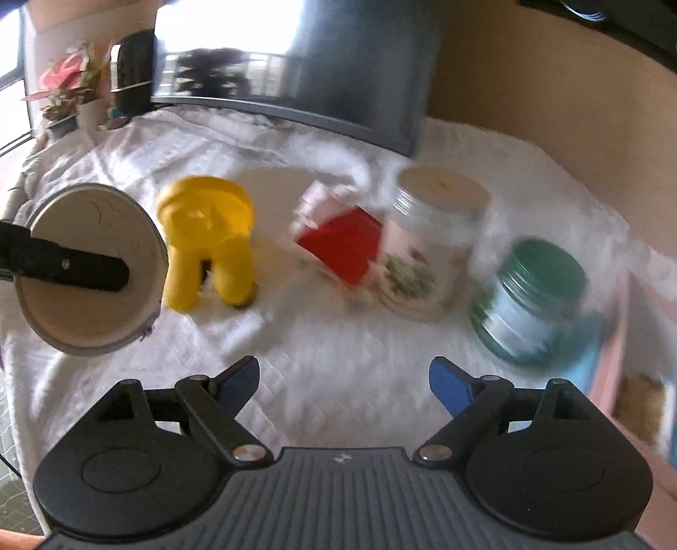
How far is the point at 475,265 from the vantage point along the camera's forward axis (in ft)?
0.97

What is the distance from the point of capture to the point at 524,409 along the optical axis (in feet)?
0.24

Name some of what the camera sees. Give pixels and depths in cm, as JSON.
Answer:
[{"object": "cream lid", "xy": [442, 188], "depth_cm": 20.3}, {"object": "white quilted cloth", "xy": [322, 356], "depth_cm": 21.2}, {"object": "green-lidded jar", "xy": [529, 301], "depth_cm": 17.3}, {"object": "dark monitor", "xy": [322, 64], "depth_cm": 30.2}, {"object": "red soft block", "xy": [345, 246], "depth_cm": 26.8}]

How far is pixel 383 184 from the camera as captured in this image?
1.179ft

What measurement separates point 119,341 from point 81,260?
1.77 inches

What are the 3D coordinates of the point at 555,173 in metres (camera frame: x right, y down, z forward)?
(0.234, -0.121, 0.275)

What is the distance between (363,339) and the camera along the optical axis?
0.23m

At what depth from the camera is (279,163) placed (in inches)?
14.36

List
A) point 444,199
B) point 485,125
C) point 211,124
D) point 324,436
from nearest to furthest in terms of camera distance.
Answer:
point 324,436
point 444,199
point 485,125
point 211,124

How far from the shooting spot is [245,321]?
0.23 meters

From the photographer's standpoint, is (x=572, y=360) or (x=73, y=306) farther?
(x=572, y=360)

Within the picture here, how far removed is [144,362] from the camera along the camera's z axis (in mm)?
190

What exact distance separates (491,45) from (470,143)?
143 mm

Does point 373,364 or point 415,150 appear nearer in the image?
point 373,364

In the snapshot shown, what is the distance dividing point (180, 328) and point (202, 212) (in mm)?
89

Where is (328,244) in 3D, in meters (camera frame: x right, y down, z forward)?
(-0.012, -0.033, 0.266)

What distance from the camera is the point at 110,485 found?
0.118ft

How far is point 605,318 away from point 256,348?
27.4 cm
